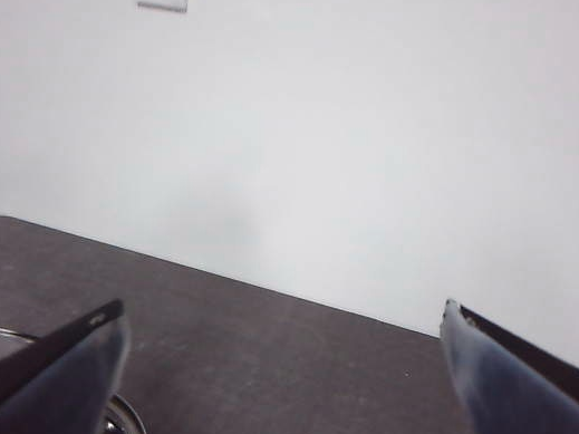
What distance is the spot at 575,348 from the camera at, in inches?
31.7 inches.

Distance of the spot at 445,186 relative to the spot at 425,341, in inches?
10.9 inches.

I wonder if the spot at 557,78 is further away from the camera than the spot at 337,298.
No.

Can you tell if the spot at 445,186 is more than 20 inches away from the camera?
Yes.

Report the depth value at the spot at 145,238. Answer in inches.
38.3 inches.

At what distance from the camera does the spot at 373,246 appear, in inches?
32.8 inches.

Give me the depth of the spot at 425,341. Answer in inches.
33.8 inches.

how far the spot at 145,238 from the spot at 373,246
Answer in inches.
17.3 inches.

